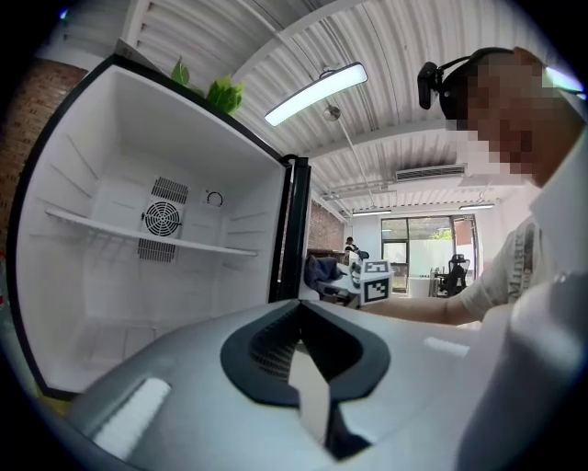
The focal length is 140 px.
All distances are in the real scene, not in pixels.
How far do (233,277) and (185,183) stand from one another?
0.893ft

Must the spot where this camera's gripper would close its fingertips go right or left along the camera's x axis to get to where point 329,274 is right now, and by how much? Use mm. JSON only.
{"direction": "right", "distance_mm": 63}

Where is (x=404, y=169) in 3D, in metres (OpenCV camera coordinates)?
(2.218, -1.317, 2.299)

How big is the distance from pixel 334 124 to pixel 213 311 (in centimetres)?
247.9

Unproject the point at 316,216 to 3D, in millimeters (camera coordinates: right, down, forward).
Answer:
(503, -435, 3511)

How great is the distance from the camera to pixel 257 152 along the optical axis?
0.245m

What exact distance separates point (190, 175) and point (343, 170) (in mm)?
3037

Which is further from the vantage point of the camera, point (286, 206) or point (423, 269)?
point (423, 269)

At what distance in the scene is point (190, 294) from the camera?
29.5 centimetres

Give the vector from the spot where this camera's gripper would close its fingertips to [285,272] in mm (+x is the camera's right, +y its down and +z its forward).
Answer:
(-30, 22, 151)

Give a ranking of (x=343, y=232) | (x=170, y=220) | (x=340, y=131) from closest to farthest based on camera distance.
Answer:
1. (x=170, y=220)
2. (x=340, y=131)
3. (x=343, y=232)

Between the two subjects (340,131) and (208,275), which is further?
(340,131)

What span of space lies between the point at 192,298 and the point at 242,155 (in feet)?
1.217

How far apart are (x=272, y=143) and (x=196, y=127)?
2558mm

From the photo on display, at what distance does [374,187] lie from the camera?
287.1 centimetres

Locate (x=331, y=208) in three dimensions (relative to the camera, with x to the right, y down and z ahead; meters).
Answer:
(1.006, -0.741, 3.971)

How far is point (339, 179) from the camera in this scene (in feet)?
10.312

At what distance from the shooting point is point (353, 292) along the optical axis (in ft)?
0.847

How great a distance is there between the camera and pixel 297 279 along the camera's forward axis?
0.258 meters

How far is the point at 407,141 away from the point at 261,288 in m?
2.815

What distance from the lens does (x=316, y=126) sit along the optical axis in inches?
72.09

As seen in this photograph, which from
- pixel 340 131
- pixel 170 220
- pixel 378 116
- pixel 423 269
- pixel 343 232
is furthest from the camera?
pixel 343 232

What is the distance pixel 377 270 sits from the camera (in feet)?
0.831

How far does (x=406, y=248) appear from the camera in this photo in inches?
143.59

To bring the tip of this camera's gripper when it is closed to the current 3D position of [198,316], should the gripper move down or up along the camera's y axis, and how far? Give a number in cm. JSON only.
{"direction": "down", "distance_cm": 17.4}

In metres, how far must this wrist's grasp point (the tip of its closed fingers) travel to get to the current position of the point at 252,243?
0.221

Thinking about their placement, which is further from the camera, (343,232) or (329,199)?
(343,232)
